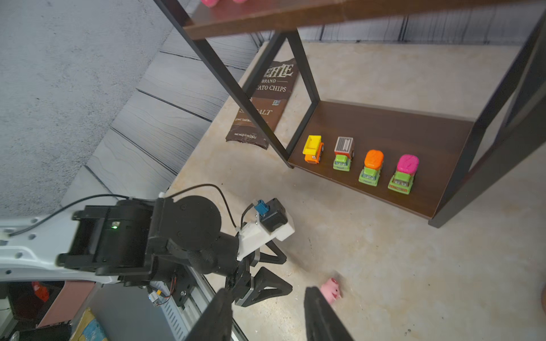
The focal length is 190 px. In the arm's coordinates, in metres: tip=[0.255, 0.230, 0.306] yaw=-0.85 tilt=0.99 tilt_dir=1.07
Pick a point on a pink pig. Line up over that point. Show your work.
Pink pig: at (330, 287)
Spot straight below the gripper: (352, 280)
Offset right in the picture ≈ -0.034 m
Offset up in the picture ≈ -0.010 m
Picture right, in the arm's axes = (cos(yaw), sin(yaw)) = (cos(-0.85), sin(-0.85)) = (0.660, -0.751)
Picture up, in the arm's axes = (-sin(yaw), cos(yaw)) = (0.751, 0.660)
Move = offset right * picture right + offset up * picture up = -0.034 * (0.660, -0.751) + (-0.010) * (0.751, 0.660) = (-0.030, 0.019) m
Target = tip + move = (0.255, 0.230) + (-0.030, 0.019) = (0.225, 0.249) m
Distance to move = sqrt((-0.030)^2 + 0.019^2) = 0.036 m
Lined up before the move (within 0.02 m)? 0.036 >= 0.02, so no
